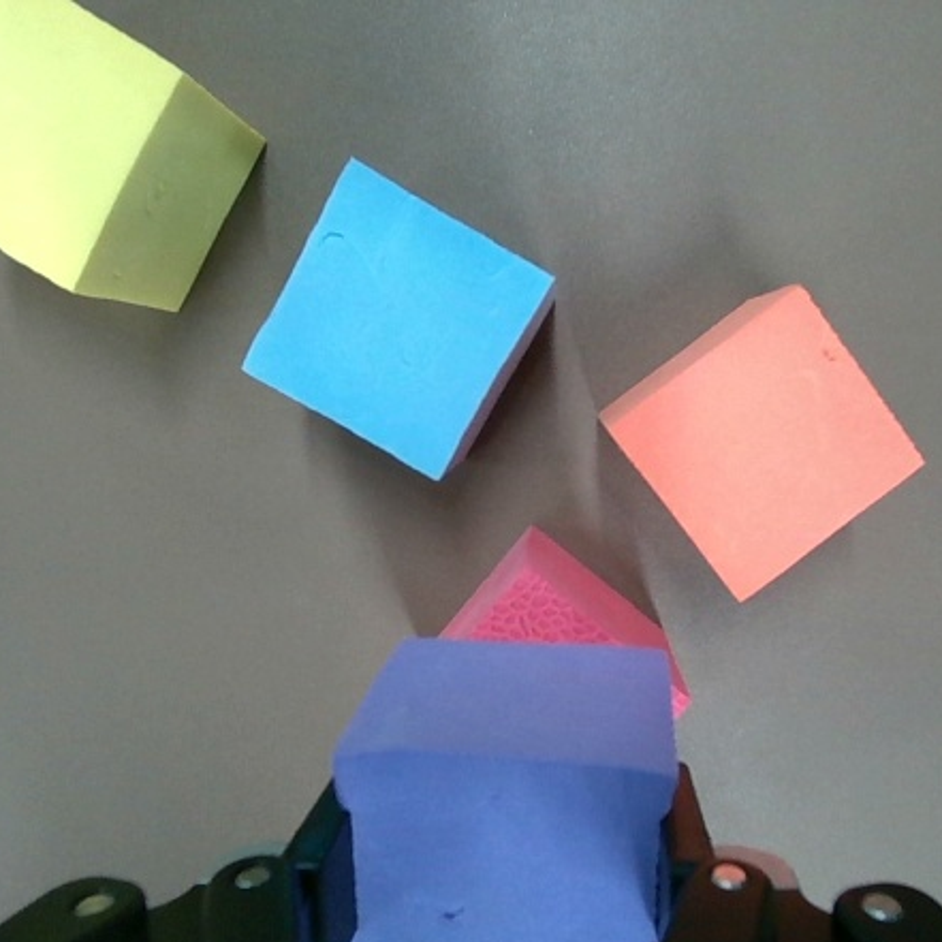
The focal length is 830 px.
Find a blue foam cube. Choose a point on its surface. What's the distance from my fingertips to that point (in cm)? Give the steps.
Where the fingertips would meet: at (512, 834), depth ≈ 16.4 cm
Blue foam cube: at (402, 315), depth ≈ 21.1 cm
Ahead = object depth - fingertip depth = 21.1 - 16.4 = 4.7 cm
Right of the fingertips ≈ -3.1 cm
Down from the fingertips ≈ -11.5 cm
Total distance = √(ahead² + right² + down²) = √(4.7² + (-3.1)² + (-11.5)²) = 12.8 cm
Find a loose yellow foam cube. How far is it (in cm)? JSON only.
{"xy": [67, 139], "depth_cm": 20.2}
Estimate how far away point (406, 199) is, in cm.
20.6
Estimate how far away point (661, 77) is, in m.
0.257
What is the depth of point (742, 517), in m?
0.220
